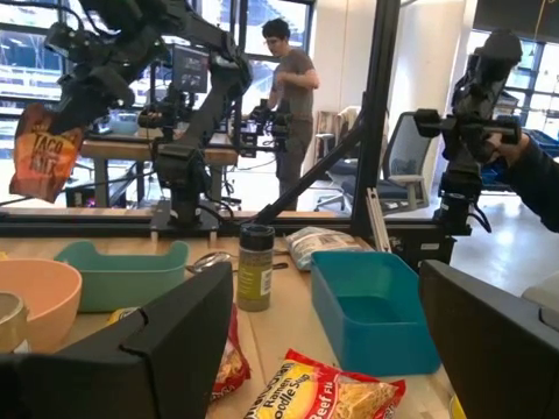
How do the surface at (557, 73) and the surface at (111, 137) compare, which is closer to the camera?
the surface at (111, 137)
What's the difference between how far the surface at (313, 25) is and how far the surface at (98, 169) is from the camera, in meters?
2.38 m
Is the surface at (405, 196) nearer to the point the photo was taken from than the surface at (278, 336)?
no
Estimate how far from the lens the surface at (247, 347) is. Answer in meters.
0.41 m
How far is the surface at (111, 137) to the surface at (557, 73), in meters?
5.09 m
